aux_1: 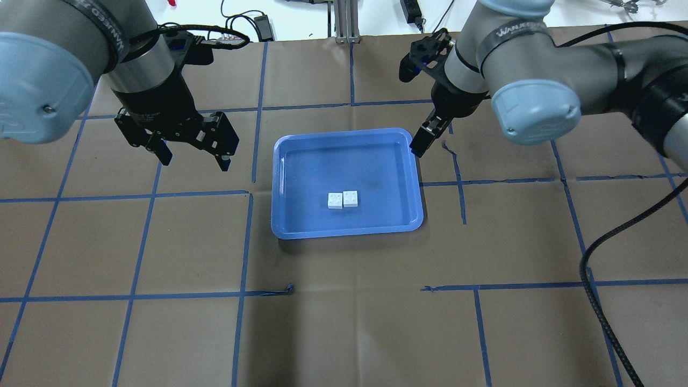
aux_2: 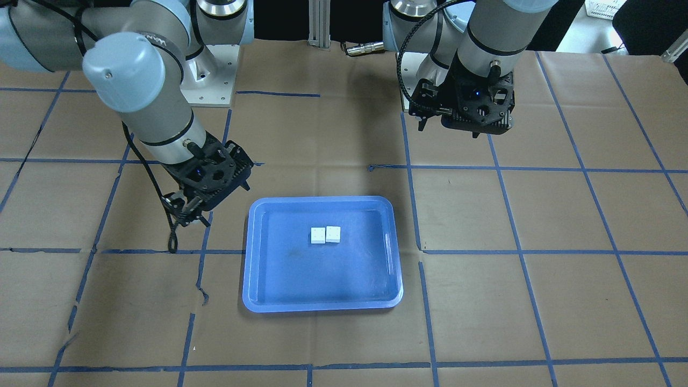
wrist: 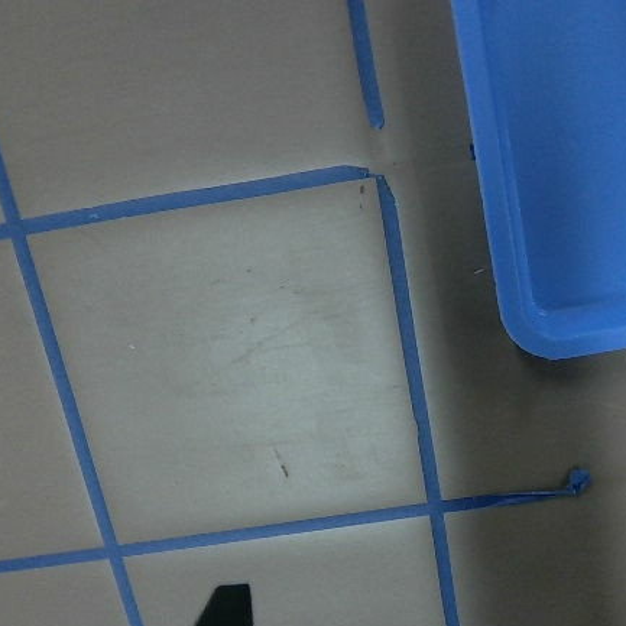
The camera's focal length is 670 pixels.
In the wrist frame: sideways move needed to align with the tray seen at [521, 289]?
5.6 centimetres right.
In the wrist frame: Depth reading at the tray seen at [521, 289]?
41.8 centimetres.
